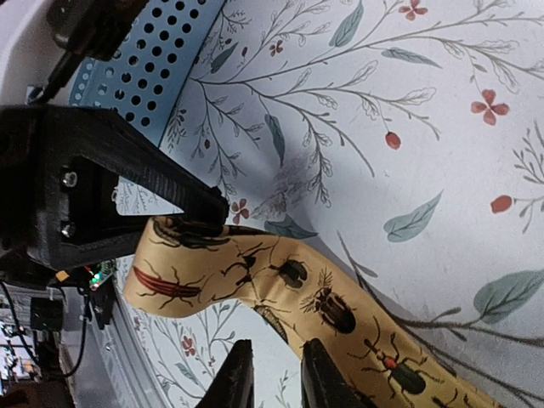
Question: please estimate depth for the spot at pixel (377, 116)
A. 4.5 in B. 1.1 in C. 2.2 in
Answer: A

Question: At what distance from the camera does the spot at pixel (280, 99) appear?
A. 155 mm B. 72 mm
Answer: A

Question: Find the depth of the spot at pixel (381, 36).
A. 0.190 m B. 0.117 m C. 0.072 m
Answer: B

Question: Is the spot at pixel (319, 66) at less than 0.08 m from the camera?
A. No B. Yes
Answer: A

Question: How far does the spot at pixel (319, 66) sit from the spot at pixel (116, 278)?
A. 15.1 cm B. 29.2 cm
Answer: B

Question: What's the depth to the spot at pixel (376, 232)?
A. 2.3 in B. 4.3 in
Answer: B

